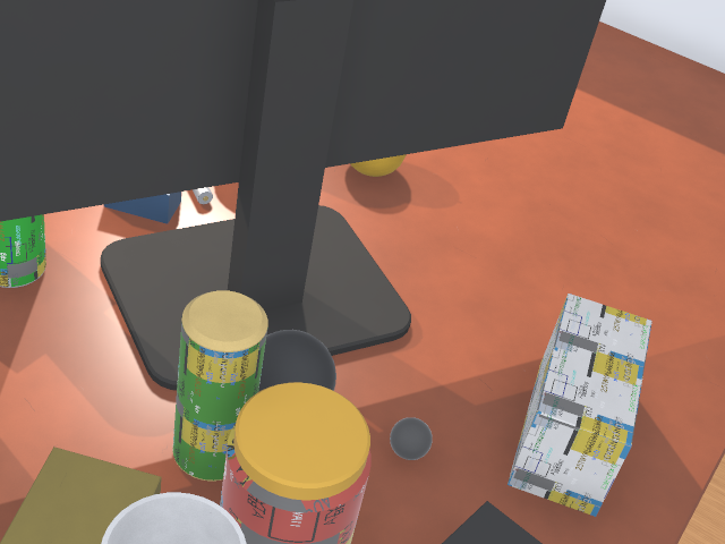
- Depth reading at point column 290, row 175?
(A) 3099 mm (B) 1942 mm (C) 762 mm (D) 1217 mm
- C
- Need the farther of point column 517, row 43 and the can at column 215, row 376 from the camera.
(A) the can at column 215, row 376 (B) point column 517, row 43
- B
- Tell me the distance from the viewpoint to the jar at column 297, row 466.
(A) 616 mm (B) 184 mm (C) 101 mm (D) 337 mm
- A
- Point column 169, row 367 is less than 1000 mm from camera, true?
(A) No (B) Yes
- B
